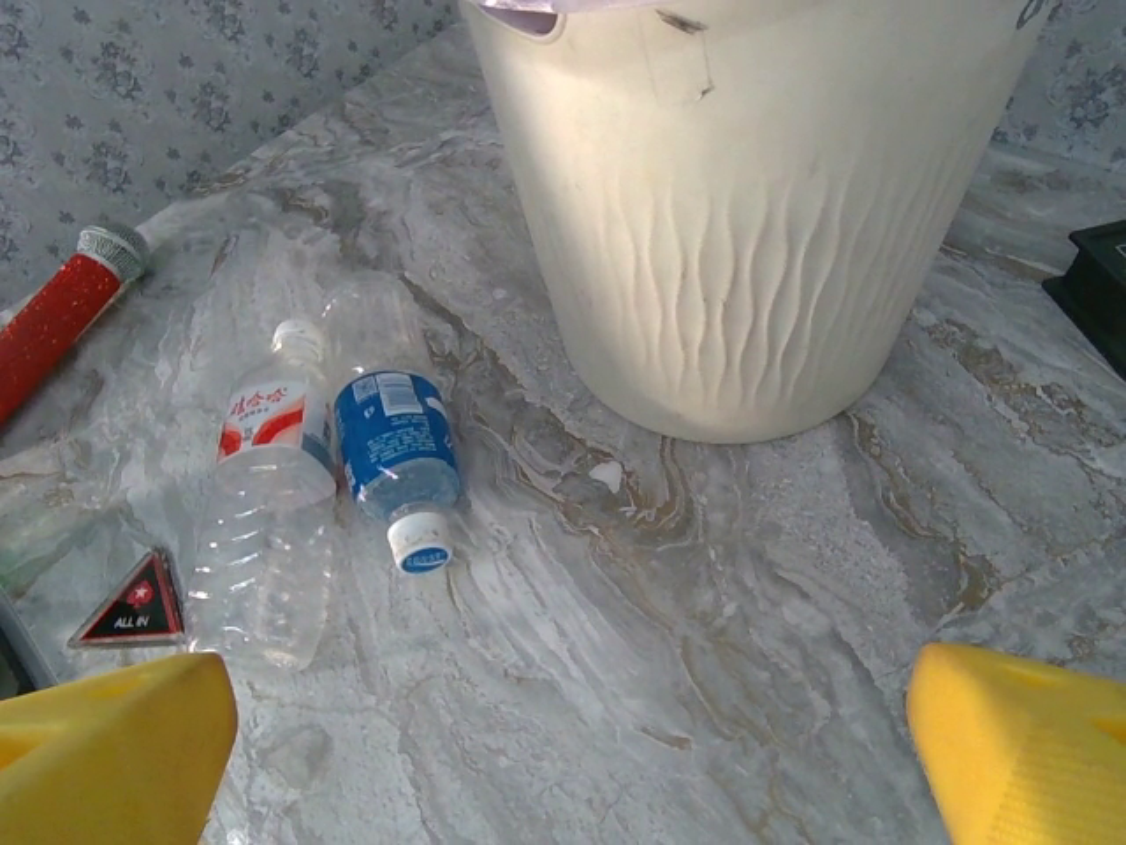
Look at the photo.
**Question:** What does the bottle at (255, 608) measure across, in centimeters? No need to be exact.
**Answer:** 7 centimeters.

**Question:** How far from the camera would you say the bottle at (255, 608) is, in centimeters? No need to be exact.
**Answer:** 39 centimeters.

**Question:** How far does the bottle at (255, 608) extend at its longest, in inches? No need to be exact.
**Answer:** 9 inches.

